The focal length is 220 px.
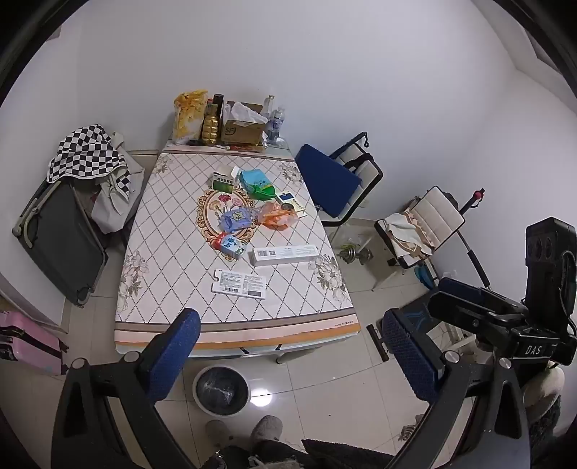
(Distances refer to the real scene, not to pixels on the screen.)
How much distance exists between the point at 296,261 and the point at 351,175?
68.1 centimetres

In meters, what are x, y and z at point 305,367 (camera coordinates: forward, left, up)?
(1.070, -0.102, -0.698)

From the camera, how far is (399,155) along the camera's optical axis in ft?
4.344

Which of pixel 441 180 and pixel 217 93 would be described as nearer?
pixel 217 93

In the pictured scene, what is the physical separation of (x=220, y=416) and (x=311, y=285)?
638 mm

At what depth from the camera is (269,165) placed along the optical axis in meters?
0.927

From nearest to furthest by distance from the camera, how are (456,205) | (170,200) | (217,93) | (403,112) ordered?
(170,200)
(217,93)
(403,112)
(456,205)

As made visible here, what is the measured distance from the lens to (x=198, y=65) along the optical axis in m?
0.687

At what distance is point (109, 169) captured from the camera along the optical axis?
0.749 m

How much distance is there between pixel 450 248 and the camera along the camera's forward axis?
161.5 cm

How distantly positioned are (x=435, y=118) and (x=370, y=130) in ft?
1.753

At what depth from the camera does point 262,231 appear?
700 mm

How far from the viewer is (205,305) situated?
0.505m

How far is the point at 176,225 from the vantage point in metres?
0.604

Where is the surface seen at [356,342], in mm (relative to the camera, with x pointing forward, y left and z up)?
(1249, -441, -645)

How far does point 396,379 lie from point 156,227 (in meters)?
1.594

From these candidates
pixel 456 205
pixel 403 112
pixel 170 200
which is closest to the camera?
pixel 170 200

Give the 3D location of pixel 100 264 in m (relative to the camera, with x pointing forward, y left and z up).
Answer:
(0.984, 1.150, -0.144)

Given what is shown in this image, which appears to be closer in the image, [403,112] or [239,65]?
[239,65]

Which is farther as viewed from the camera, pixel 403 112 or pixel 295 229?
pixel 403 112

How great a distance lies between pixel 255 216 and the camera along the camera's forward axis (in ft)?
2.359

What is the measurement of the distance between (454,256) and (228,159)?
6.424ft

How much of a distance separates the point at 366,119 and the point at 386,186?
64.2 cm
